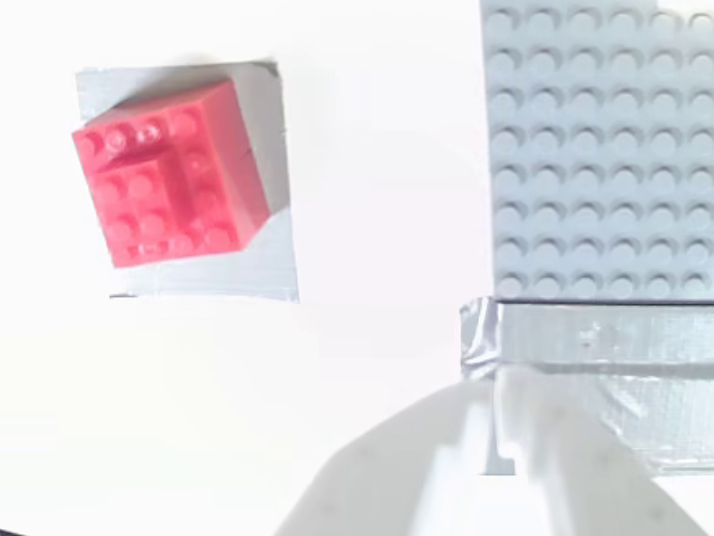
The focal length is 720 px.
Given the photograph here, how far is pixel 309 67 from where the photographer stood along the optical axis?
6.85 inches

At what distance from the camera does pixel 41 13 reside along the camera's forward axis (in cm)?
18.0

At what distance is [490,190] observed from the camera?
6.96 inches

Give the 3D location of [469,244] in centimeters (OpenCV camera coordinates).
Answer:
(2.9, -0.6, 18.3)

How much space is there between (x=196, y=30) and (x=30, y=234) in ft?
0.274

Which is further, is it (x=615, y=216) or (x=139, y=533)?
(x=139, y=533)

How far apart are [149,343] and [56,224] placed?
0.045 meters

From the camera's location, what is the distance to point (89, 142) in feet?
0.507

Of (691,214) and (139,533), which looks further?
(139,533)

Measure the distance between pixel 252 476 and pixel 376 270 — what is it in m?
0.083

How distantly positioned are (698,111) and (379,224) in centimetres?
8.5

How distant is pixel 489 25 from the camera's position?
16.0 centimetres

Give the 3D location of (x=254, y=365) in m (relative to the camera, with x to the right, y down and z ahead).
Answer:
(-0.030, 0.028, 0.208)

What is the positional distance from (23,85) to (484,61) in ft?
0.425

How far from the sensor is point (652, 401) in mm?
188

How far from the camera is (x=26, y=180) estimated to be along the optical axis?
0.200 metres

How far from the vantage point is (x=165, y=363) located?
213 millimetres

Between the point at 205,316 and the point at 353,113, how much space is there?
0.241ft

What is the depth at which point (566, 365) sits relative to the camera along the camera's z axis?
18.8 centimetres

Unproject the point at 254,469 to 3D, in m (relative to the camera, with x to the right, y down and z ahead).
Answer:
(-0.033, 0.064, 0.222)
